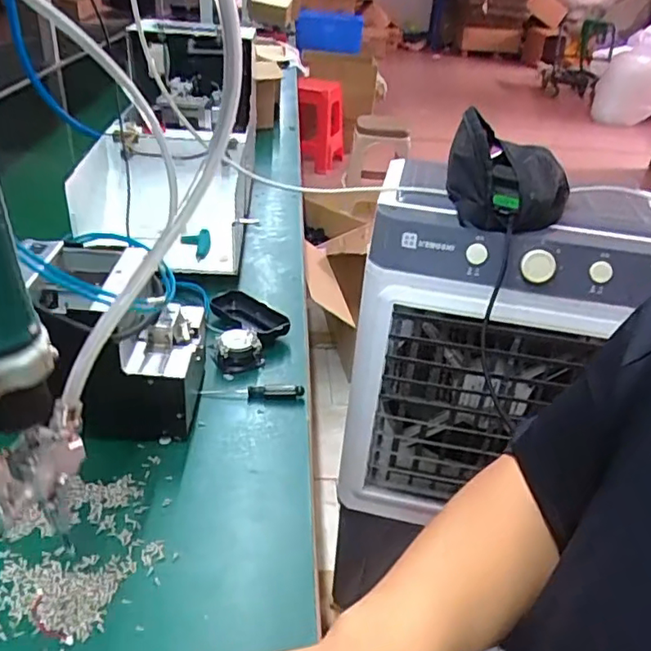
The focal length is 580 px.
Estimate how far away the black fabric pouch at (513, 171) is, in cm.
76.6
